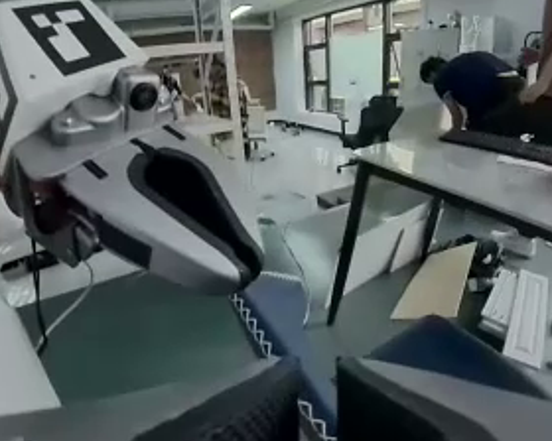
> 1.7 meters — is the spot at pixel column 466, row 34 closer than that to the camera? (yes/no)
No
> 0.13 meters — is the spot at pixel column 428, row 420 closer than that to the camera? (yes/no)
Yes
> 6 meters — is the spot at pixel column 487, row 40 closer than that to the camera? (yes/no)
Yes
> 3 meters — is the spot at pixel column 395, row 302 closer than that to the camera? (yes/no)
Yes
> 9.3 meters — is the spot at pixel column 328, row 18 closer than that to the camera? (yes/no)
Yes
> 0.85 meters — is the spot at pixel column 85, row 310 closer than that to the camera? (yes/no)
No
